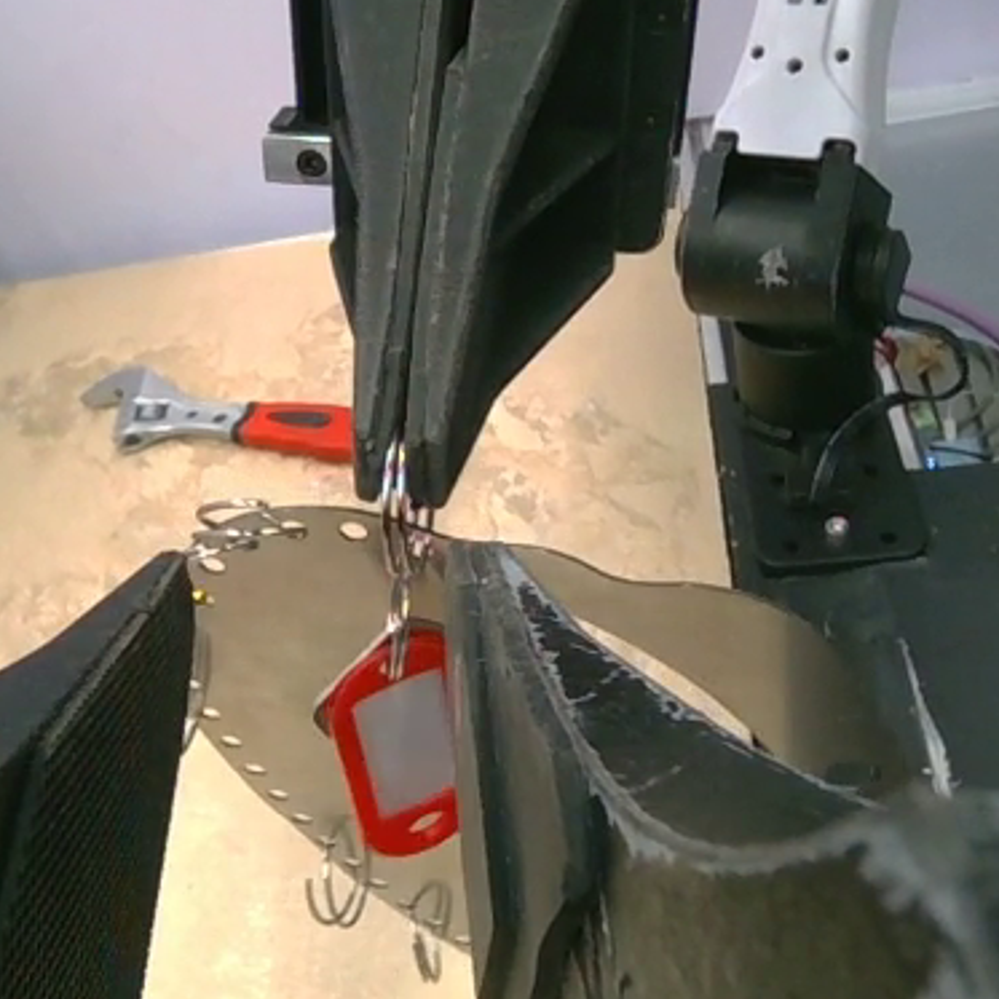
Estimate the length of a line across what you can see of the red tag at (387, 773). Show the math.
Actual size ≈ 3.1 cm
Opposite edges: (378, 641), (394, 855)
Size in pixels = sqrt((394 - 378)^2 + (855 - 641)^2) = 215 px
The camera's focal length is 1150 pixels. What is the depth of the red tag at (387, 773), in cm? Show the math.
Distance from the camera = focal length * actual size / size in pixels = 1150 * 3.1 / 215 = 16.6 cm
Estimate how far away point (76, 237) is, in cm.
90.7
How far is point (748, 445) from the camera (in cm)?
54.7
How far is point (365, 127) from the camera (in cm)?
16.0
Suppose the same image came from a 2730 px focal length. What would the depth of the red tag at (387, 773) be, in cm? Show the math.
Distance from the camera = focal length * actual size / size in pixels = 2730 * 3.1 / 215 = 39.4 cm
